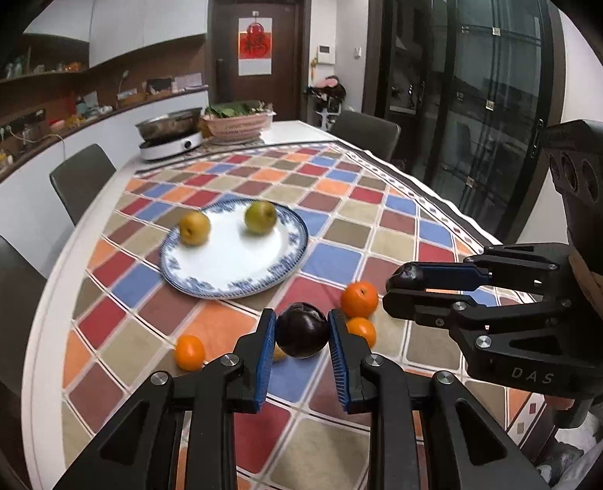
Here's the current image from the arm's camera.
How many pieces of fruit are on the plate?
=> There are two pieces of fruit on the plate.
Relative to the plate located at x=293, y=241, how far back does the spot at x=122, y=192 sit?
=> ~17.5 cm
Which one's further back, the dark plum located at x=303, y=328 or the spot at x=263, y=55?
=> the spot at x=263, y=55
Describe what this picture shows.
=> A robot gripper holds a dark round fruit over a colourful tiled table with a plate and other fruit, while another black robot arm reaches in from the right.
camera-to-spot at x=311, y=172 minus camera-to-smaller mandarin located at x=190, y=352?
=> ~38.5 cm
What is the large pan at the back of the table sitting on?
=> The pan is sitting on a white portable cooker.
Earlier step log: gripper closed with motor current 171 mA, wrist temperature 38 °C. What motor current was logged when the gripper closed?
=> 171 mA
